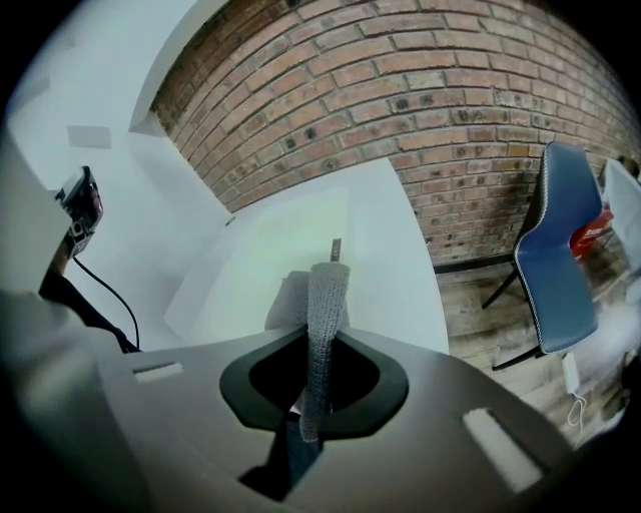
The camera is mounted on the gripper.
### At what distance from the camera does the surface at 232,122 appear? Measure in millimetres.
399 mm

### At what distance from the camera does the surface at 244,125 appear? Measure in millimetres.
408 mm

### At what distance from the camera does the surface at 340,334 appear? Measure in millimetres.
85 mm

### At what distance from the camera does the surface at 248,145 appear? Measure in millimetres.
468 mm

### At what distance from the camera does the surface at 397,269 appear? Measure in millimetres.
190 mm

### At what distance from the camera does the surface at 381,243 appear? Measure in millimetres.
229 mm

